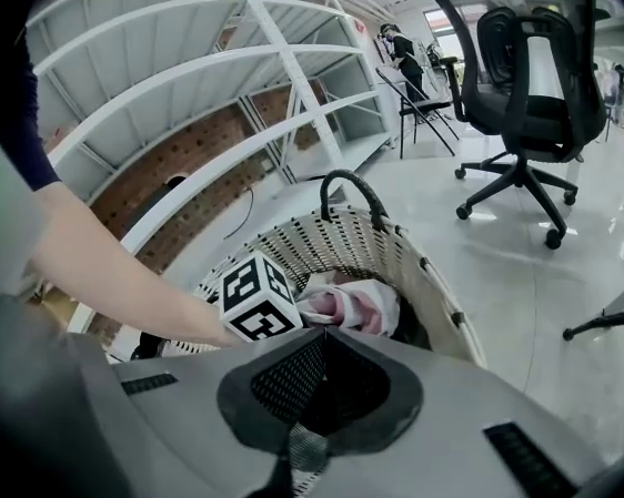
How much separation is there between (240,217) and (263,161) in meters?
0.519

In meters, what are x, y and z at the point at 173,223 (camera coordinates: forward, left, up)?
(0.979, 0.949, 0.168)

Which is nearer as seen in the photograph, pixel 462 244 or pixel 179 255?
pixel 462 244

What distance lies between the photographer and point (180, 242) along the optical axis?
3.372 feet

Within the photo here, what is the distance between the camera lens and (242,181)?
1.236m

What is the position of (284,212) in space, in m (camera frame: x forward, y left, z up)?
(1.007, 0.167, 0.223)

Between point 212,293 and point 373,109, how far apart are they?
1.954 metres

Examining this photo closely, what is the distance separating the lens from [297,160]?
150.0cm

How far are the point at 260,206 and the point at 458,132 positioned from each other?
6.852ft

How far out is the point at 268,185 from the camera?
1.382 m

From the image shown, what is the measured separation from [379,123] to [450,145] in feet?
2.410

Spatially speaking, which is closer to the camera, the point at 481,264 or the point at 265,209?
the point at 481,264

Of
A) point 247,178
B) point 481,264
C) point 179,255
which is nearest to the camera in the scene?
point 481,264

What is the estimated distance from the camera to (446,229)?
0.564m

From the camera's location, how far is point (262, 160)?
130.1 centimetres

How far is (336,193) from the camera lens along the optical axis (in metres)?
1.147

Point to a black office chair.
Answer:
[525, 72]

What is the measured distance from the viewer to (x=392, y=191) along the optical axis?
36.97 inches
